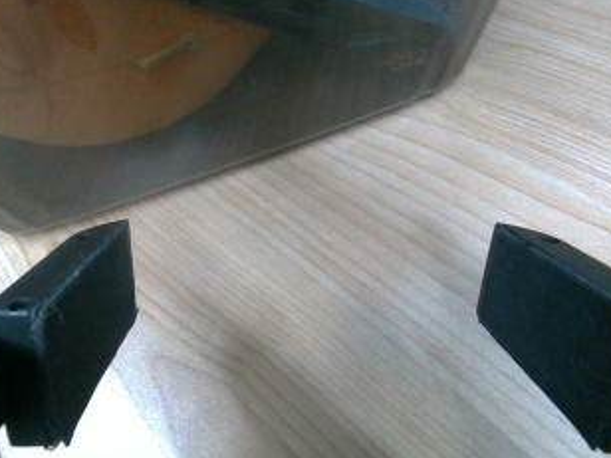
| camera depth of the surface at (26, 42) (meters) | 0.09 |
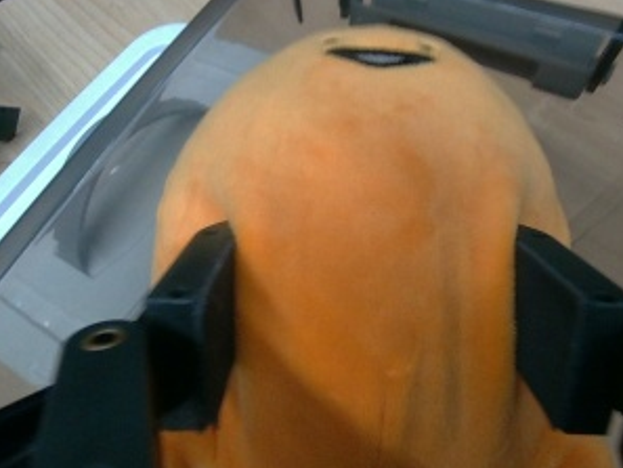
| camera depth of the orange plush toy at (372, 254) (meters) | 0.09 |
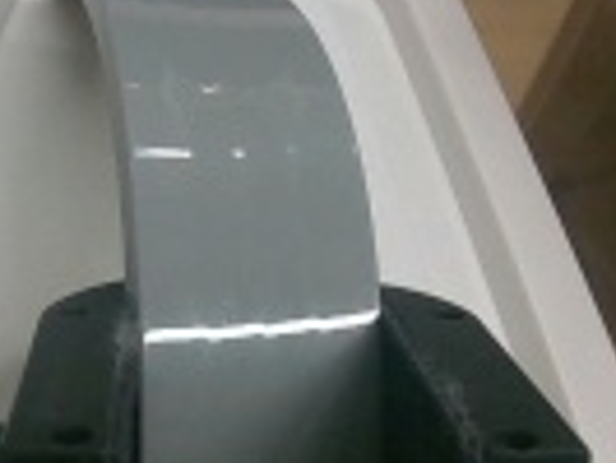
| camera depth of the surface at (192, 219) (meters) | 0.09 |
